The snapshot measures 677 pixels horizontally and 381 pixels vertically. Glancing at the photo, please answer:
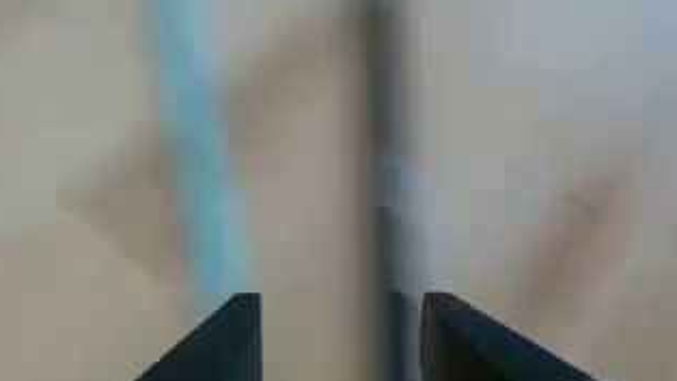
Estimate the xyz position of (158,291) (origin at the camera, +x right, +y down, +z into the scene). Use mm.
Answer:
(-47, 26, 179)

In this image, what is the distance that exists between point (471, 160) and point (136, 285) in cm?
10.4

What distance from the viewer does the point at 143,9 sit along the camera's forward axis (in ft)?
0.654

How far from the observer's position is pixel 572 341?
0.675 ft

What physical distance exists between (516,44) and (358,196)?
76 millimetres

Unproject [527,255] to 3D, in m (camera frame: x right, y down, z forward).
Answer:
(0.054, 0.019, 0.210)

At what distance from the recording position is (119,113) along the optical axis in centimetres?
18.9

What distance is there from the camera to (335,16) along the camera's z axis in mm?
215

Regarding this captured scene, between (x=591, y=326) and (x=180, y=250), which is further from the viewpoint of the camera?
(x=591, y=326)

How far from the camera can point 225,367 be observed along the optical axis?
77 millimetres

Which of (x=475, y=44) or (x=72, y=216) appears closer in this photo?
(x=72, y=216)

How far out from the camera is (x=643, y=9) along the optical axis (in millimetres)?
247

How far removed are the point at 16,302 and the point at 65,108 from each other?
0.054 m

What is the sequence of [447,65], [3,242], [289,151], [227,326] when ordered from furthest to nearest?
[447,65] → [289,151] → [3,242] → [227,326]

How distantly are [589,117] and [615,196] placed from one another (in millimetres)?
27

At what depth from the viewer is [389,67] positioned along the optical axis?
21.5 cm

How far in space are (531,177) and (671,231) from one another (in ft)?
0.158

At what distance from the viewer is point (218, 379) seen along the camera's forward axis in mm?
74

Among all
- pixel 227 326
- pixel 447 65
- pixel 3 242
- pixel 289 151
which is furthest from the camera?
pixel 447 65

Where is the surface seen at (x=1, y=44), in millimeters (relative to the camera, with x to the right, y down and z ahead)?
(-93, -41, 186)

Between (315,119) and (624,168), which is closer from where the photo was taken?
(315,119)

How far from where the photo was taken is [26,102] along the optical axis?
18.3 cm

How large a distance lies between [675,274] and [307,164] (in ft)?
0.386
